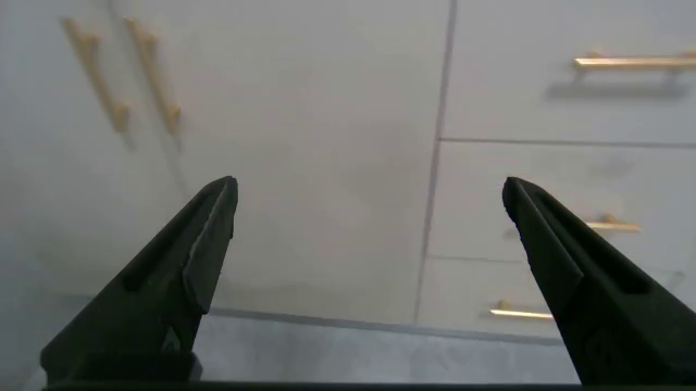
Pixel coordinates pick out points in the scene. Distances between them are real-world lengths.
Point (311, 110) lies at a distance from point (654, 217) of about forty-eight centimetres.
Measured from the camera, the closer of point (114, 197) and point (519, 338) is point (114, 197).
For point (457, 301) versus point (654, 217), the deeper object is point (457, 301).
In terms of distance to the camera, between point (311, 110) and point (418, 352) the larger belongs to point (418, 352).
